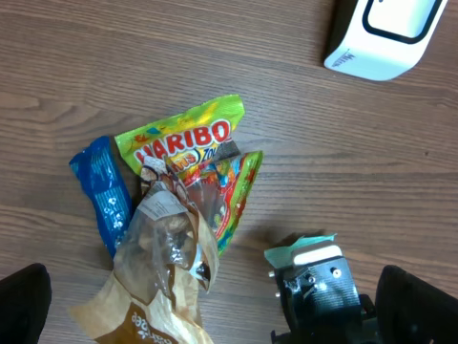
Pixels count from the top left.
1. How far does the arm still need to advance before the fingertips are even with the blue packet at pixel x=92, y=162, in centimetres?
20.7 centimetres
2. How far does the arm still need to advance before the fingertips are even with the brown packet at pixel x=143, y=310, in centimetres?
12.2 centimetres
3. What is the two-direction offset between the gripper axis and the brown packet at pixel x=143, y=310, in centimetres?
Left 5.8 centimetres and down 15.8 centimetres
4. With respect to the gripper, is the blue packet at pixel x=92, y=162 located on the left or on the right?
Left
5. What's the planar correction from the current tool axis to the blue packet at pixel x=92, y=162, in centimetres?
Left 11.5 centimetres and down 5.3 centimetres
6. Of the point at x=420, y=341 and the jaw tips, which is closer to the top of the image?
The jaw tips
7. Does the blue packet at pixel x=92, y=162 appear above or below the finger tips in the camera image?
Above
